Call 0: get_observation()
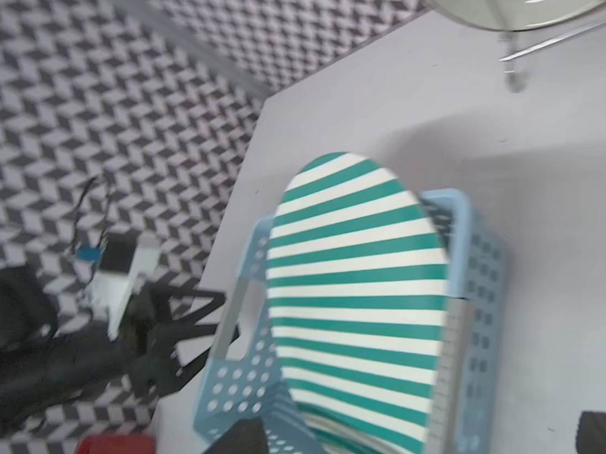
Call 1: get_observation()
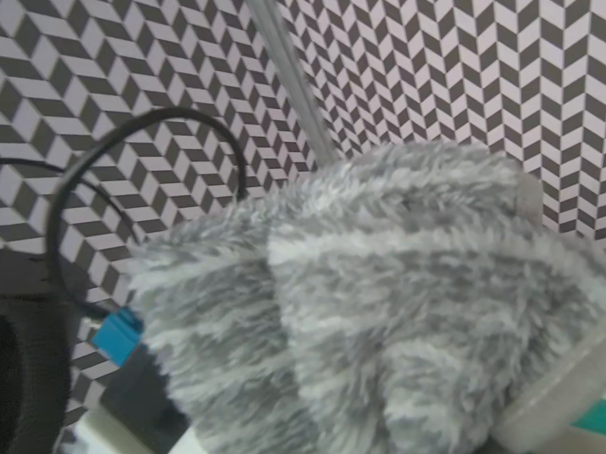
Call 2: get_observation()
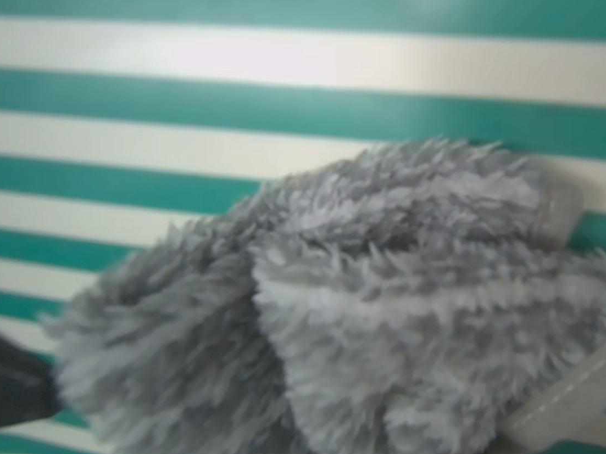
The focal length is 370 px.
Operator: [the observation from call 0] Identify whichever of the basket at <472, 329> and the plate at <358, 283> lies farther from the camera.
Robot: My answer is the plate.
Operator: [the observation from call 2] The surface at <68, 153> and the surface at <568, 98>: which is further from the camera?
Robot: The farther one is the surface at <68, 153>.
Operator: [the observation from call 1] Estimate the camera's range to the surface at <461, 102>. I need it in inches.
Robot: It's about 17.7in away.
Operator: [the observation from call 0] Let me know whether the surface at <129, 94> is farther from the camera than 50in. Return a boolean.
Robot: false
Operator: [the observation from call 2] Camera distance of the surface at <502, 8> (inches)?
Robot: The surface at <502, 8> sits about 2.2in away.
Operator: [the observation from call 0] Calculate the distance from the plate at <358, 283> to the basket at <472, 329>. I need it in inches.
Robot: Straight line: 4.0in.
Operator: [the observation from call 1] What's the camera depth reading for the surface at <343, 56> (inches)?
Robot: It's roughly 21.3in from the lens.
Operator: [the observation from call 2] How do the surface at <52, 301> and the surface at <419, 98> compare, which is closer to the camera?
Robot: The surface at <419, 98> sits closer.
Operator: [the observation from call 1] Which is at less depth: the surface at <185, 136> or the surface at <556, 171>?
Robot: It looks like the surface at <556, 171> is nearer.
